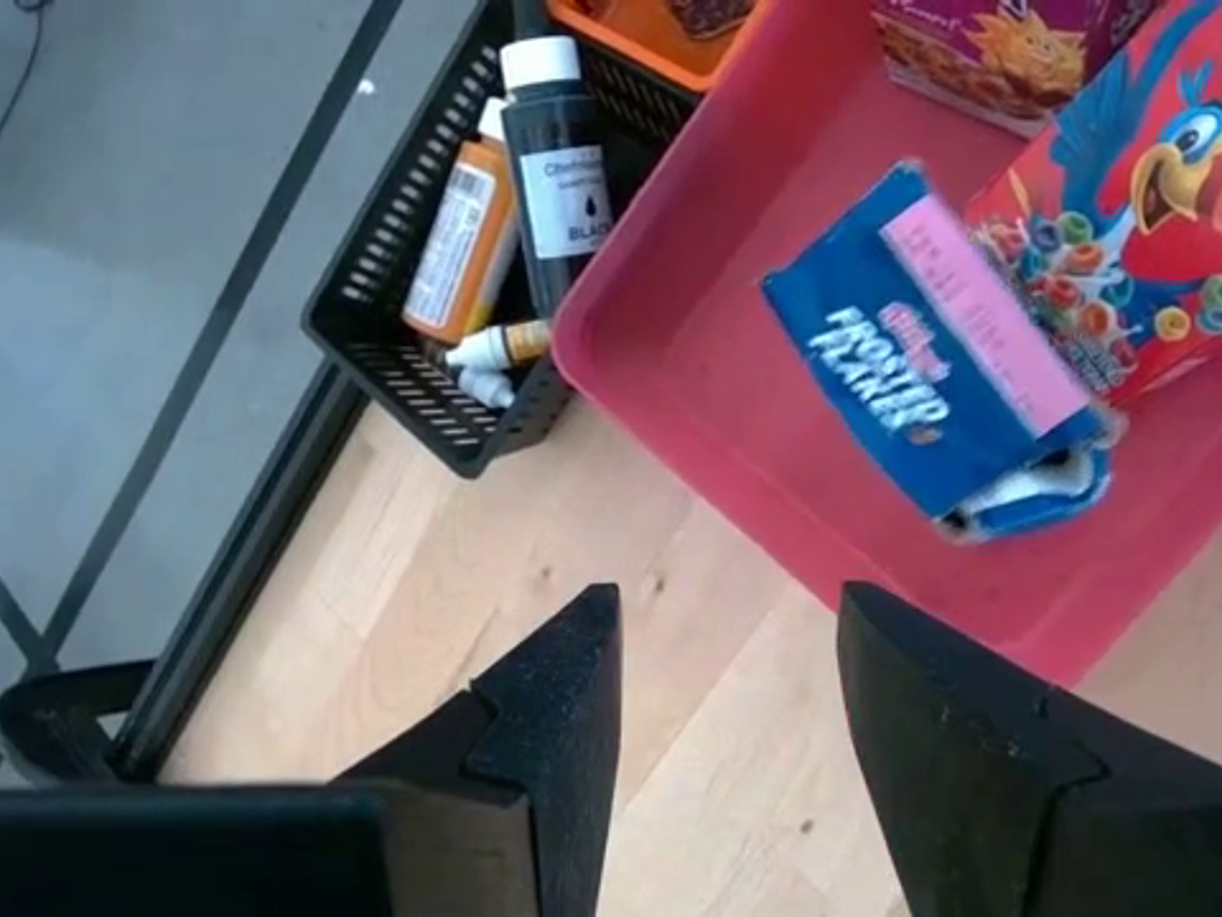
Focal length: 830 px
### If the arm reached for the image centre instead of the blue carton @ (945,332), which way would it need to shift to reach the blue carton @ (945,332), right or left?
right

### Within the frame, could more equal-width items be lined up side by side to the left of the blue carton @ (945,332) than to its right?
yes

